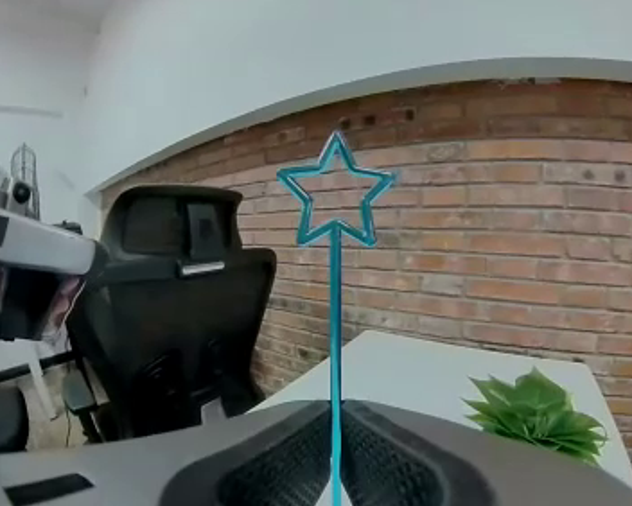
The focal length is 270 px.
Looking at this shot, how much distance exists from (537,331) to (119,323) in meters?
0.955

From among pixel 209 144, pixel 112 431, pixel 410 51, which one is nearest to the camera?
pixel 410 51

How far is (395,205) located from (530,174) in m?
0.357

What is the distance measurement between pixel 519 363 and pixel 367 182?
0.635m

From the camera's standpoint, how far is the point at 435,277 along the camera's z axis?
2.244 ft

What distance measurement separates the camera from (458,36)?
0.479 m

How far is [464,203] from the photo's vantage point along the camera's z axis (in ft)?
2.072

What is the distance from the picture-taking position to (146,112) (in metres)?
1.217

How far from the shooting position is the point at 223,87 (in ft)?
2.896

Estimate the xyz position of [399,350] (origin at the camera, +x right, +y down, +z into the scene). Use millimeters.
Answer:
(213, 251, 648)

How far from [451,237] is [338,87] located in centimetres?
49.6

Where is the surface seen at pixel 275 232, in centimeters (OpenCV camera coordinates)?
(-14.6, -7.5, 97.9)

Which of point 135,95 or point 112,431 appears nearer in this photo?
point 112,431

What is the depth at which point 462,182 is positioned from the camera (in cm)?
62.9

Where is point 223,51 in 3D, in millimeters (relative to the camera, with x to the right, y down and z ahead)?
(-351, -752, 874)

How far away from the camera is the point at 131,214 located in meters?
0.500

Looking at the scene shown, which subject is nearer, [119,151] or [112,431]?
[112,431]

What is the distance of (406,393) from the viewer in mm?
467

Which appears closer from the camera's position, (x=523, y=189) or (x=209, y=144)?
(x=523, y=189)

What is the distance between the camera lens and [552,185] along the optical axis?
50.9 cm

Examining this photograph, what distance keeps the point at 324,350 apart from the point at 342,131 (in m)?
0.723

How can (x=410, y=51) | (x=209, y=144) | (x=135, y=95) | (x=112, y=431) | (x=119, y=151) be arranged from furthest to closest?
(x=119, y=151) → (x=135, y=95) → (x=209, y=144) → (x=112, y=431) → (x=410, y=51)

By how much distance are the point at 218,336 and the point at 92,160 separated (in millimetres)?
2099
